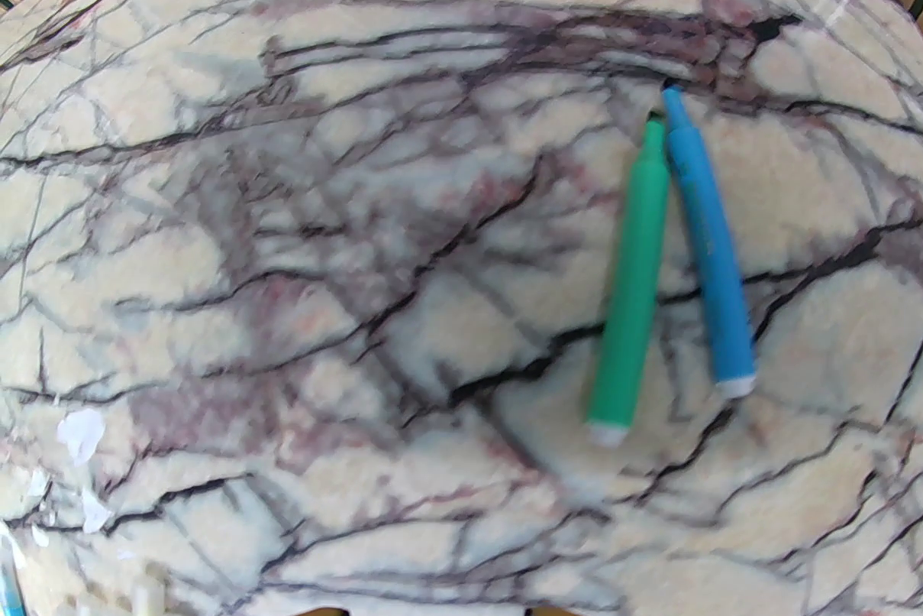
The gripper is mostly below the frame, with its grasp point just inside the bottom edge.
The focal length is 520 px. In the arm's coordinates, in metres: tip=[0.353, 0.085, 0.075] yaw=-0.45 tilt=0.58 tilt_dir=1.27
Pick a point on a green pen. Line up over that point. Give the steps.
Green pen: at (624, 285)
Spot straight below the gripper: (469, 504)
Error right in the image ≈ 0.052 m
Error up in the image ≈ 0.070 m
Image right, in the arm's axes = (cos(yaw), sin(yaw)) = (cos(-0.45), sin(-0.45)) = (0.900, -0.435)
Image up, in the arm's axes = (-sin(yaw), cos(yaw)) = (0.435, 0.900)
Move = error right × image right + error up × image up = 0.052 × (0.900, -0.435) + 0.070 × (0.435, 0.900) = (0.077, 0.040) m
Goal = tip + move = (0.353, 0.085) + (0.077, 0.040) = (0.430, 0.125) m
Distance to move = √(0.077² + 0.040²) = 0.087 m
Already lined up (within 0.02 m)? 0.087 ≥ 0.02, so no
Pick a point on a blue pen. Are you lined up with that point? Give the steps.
Blue pen: at (705, 249)
Spot straight below the gripper: (469, 504)
Error right in the image ≈ 0.083 m
Error up in the image ≈ 0.083 m
Image right, in the arm's axes = (cos(yaw), sin(yaw)) = (cos(-0.45), sin(-0.45)) = (0.900, -0.435)
Image up, in the arm's axes = (-sin(yaw), cos(yaw)) = (0.435, 0.900)
Move = error right × image right + error up × image up = 0.083 × (0.900, -0.435) + 0.083 × (0.435, 0.900) = (0.111, 0.039) m
Goal = tip + move = (0.353, 0.085) + (0.111, 0.039) = (0.464, 0.124) m
Distance to move = √(0.111² + 0.039²) = 0.118 m
Lined up (within 0.02 m)? 0.118 ≥ 0.02, so no
